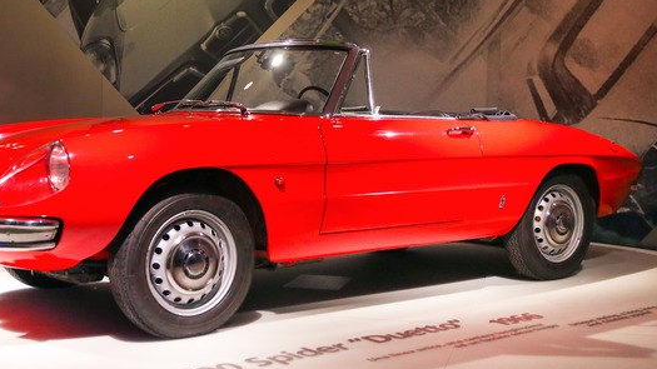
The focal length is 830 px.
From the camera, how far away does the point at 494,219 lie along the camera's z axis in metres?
5.19

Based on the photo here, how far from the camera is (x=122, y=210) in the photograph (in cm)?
357

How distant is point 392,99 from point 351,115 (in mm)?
3211

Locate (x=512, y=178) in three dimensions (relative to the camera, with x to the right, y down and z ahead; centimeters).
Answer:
(114, -4, 524)

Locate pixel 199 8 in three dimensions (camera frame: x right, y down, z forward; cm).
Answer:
(-124, -170, 795)

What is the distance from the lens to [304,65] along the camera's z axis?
492 cm

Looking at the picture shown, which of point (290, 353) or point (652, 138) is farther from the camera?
point (652, 138)

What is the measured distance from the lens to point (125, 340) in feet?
12.6

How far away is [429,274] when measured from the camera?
18.6 feet

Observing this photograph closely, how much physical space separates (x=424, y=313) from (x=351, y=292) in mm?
645

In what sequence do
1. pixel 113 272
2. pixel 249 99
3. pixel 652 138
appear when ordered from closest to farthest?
pixel 113 272 → pixel 249 99 → pixel 652 138

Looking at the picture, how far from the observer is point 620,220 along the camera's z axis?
7.31m

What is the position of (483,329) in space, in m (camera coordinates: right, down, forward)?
(0.77, 0.72, 4.17)

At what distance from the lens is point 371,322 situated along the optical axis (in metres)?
4.29

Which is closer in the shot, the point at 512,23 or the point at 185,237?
the point at 185,237

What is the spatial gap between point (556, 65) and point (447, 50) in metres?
0.97

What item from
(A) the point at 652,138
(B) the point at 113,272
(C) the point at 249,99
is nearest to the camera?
(B) the point at 113,272

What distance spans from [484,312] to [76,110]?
464cm

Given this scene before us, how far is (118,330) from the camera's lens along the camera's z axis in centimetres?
401

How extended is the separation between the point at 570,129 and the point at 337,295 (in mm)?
2109

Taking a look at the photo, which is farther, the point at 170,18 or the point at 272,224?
the point at 170,18

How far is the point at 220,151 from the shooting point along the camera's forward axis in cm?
388

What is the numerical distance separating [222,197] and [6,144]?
41.9 inches
